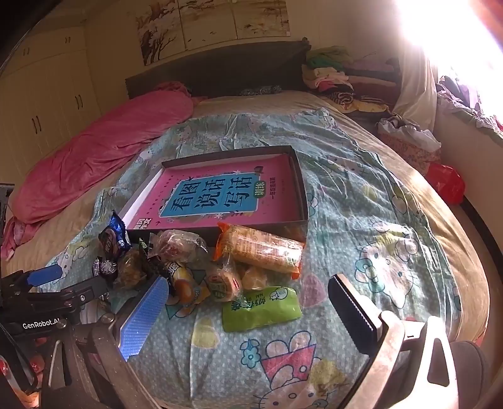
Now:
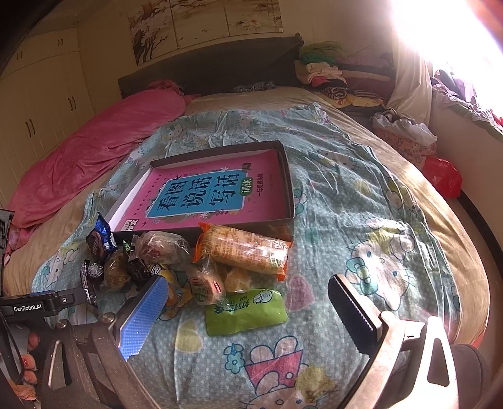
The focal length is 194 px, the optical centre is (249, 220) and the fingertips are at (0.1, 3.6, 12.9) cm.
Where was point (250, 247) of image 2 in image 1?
[268, 246]
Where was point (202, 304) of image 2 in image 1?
[220, 301]
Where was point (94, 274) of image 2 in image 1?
[107, 271]
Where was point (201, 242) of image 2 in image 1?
[221, 241]
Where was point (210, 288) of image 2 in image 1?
[230, 285]
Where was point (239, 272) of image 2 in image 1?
[255, 271]
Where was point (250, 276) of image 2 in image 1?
[266, 274]
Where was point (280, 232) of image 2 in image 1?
[294, 234]
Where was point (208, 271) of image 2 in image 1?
[229, 268]
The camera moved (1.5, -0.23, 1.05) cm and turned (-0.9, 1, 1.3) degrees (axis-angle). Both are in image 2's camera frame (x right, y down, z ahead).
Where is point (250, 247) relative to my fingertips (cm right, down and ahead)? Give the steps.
Match in image 1: (268, 246)
Lens distortion: small
Corrected for the turn = (268, 246) rotated by (0.9, -1, -1.3) degrees = (265, 242)
Parallax in x = 265 - 250 = 15 px
Pixels from centre = 265 - 249 = 16 px
Depth = (focal length × move right - pixels from centre × move ahead) / parallax = (194 × 1.5 - 16 × 1.05) / 15 = (291 - 16.8) / 15 = 274.2 / 15 = 18.3 cm
Right of the camera = (x - centre x) × depth / focal length = (250 - 249) × 18.3 / 194 = 0.1 cm
Down from the camera = (y - centre y) × depth / focal length = (247 - 220) × 18.3 / 194 = 2.5 cm
Offset = (right, down, depth) - fingertips = (0.1, 2.5, 18.3) - (0.1, 3.6, 12.9) = (0.0, -1.1, 5.4) cm
Between the fingers? no
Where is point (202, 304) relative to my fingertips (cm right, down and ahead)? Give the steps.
Match in image 1: (220, 301)
Lens distortion: too large to triangulate
Depth ≈ 16.9 cm
Right of the camera ≈ -4.5 cm
Down from the camera ≈ 8.0 cm
Offset = (right, down, depth) - fingertips = (-4.5, 8.0, 16.9) - (0.1, 3.6, 12.9) = (-4.6, 4.4, 4.0) cm
Between the fingers? no
